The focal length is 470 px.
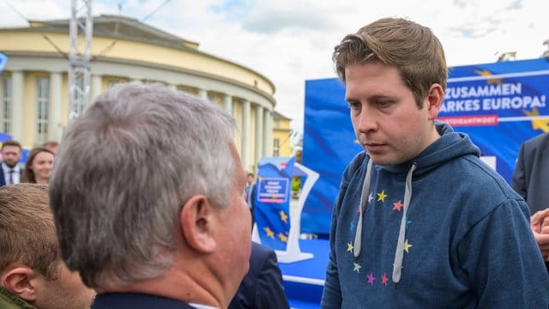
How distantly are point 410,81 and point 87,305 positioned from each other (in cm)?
120

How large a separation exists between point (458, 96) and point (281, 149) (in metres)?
46.7

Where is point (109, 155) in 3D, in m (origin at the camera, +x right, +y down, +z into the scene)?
(-0.28, 0.00, 0.79)

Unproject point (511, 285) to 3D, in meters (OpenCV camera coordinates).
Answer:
(0.62, 0.34, 1.23)

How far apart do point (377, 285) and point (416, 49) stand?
0.73 meters

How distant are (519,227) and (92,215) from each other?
1.08 m

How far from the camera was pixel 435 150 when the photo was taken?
4.71ft

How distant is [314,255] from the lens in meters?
6.14

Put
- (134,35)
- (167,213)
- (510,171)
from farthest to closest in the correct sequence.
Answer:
(134,35)
(510,171)
(167,213)

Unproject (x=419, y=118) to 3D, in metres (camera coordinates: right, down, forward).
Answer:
(0.44, -0.11, 1.44)

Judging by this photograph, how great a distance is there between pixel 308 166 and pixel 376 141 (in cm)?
611

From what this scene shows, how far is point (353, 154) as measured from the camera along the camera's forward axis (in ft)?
23.2

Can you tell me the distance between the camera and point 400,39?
4.65ft

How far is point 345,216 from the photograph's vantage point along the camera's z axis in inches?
66.1

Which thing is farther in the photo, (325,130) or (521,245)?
(325,130)

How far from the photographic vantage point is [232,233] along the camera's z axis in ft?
3.03

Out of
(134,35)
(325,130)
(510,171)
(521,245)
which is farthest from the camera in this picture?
(134,35)

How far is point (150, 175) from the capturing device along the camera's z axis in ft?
2.61

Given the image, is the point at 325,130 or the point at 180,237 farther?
the point at 325,130

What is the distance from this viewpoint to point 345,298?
1557 mm

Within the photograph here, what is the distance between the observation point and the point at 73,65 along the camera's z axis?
1362 cm

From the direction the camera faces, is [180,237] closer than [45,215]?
Yes

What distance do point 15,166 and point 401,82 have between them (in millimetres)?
6412
